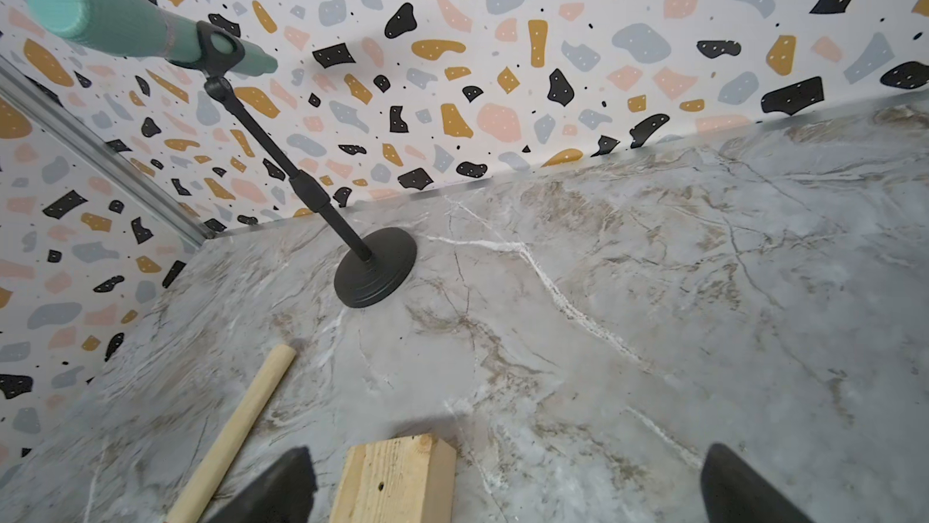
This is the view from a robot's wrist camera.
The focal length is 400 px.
**need to line up on the mint-green microphone @ (90, 10), how much each way**
left by 0.263 meters; up by 0.098 meters

**Along the approach axis only, how far from the fingertips to the mint-green microphone @ (90, 10)?**
0.216 meters

**How far must the arm move sideways so the gripper is aligned with the round-based stand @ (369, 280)?**
left by 0.172 meters

**How far does the hand have to reach forward to get level with the round-based stand?**
0.350 meters

